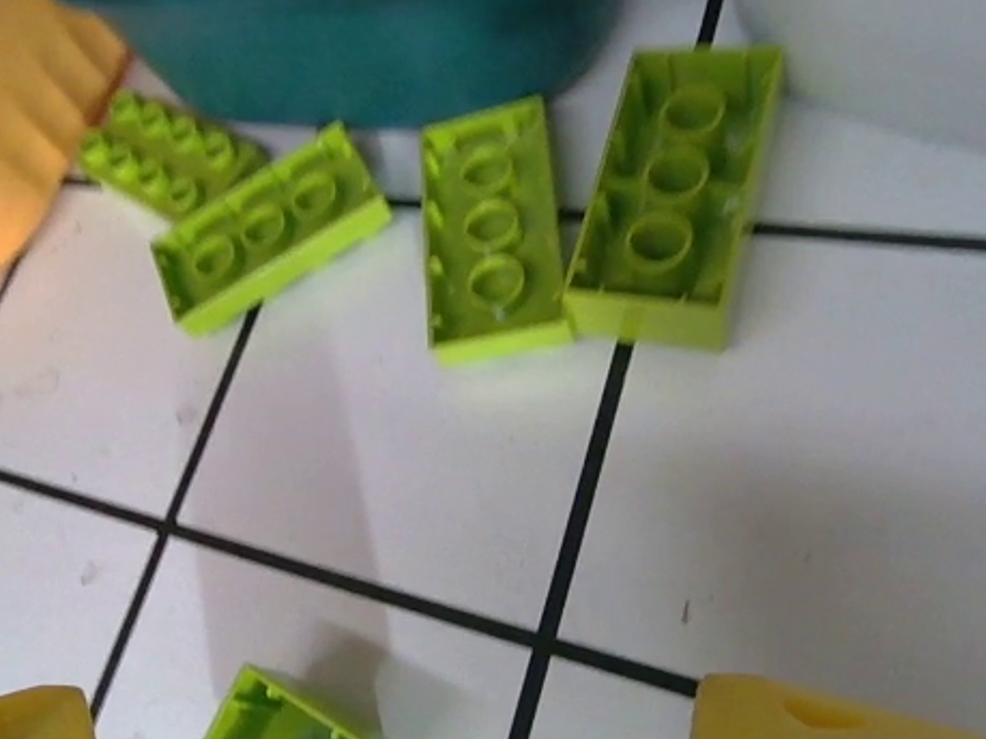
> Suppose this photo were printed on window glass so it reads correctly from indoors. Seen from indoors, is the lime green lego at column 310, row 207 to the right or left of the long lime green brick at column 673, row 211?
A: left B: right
A
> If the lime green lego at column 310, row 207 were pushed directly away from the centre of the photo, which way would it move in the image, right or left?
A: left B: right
A
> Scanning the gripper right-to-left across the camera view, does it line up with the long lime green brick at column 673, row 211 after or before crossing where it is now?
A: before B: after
A
